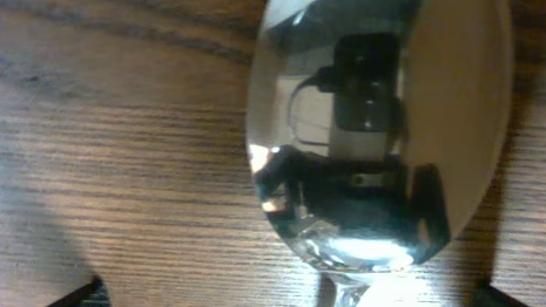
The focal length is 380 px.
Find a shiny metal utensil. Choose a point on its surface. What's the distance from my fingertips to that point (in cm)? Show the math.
Where the fingertips would meet: at (283, 303), depth ≈ 9.5 cm
Shiny metal utensil: at (379, 88), depth ≈ 5.9 cm
Ahead = object depth − fingertip depth = 5.9 − 9.5 = -3.6 cm
Right of the fingertips ≈ 1.5 cm
Down from the fingertips ≈ -4.7 cm
Distance = √(ahead² + right² + down²) = √((-3.6)² + 1.5² + (-4.7)²) = 6.1 cm
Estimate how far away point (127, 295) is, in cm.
9.6
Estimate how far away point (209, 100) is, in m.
0.07
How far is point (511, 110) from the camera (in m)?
0.07
